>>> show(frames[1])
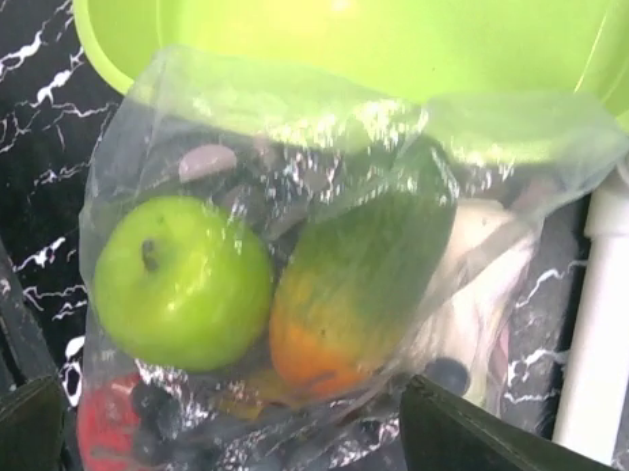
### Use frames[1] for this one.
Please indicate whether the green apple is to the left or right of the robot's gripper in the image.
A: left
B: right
A: left

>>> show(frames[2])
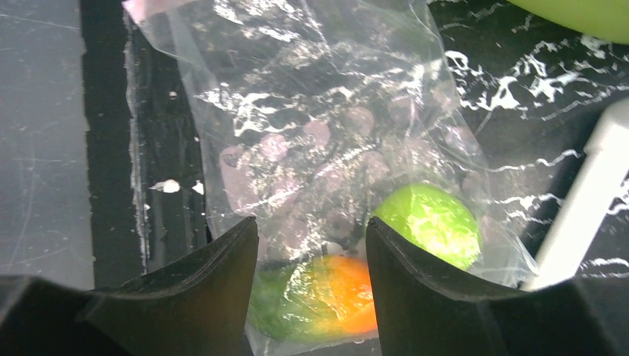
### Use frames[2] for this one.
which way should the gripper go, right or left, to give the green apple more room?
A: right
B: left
B: left

